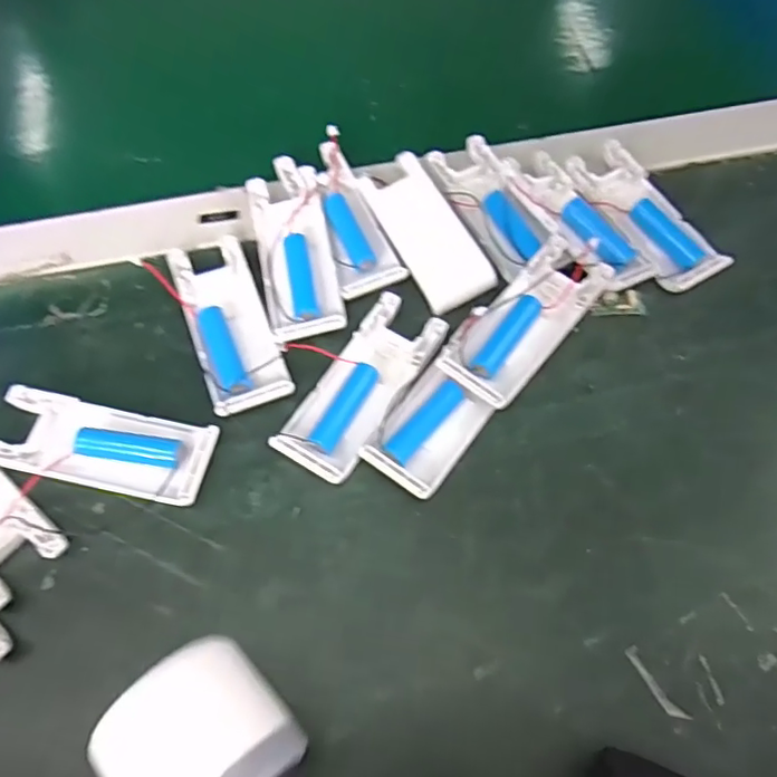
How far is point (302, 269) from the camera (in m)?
0.348
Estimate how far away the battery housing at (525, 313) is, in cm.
33.6
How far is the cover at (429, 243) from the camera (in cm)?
36.7
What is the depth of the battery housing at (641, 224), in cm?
38.3
